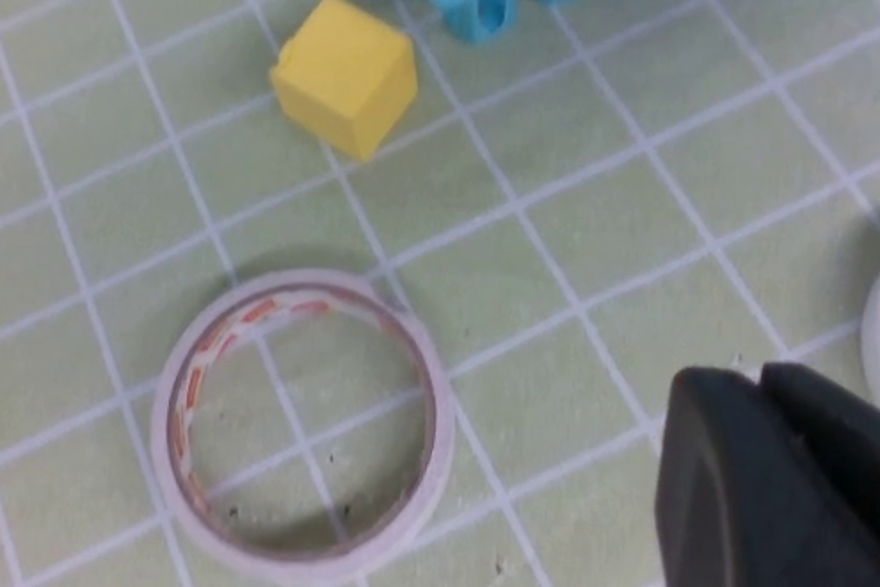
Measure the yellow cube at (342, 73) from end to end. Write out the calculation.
Physical span ≈ 4.7 cm
Edge pixels: (291, 41), (402, 111)
Apparent span = √((402 - 291)² + (111 - 41)²) = 131 px
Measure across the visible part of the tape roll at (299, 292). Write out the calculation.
Physical span ≈ 9.2 cm
Edge pixels: (152, 428), (454, 428)
Apparent span = 454 - 152 = 302 px
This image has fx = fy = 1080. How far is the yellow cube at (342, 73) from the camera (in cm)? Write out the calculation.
Distance = focal length · physical span / apparent span = 1080 · 4.7 / 131 = 38.7 cm
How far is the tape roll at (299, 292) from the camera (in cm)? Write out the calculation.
Distance = focal length · physical span / apparent span = 1080 · 9.2 / 302 = 32.9 cm
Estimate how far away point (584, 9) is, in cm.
39.8
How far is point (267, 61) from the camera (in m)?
0.409
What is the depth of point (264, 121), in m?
0.397
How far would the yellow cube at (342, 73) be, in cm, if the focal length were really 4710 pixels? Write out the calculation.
Distance = focal length · physical span / apparent span = 4710 · 4.7 / 131 = 169.0 cm
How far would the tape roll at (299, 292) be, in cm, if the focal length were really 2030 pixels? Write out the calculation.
Distance = focal length · physical span / apparent span = 2030 · 9.2 / 302 = 61.8 cm
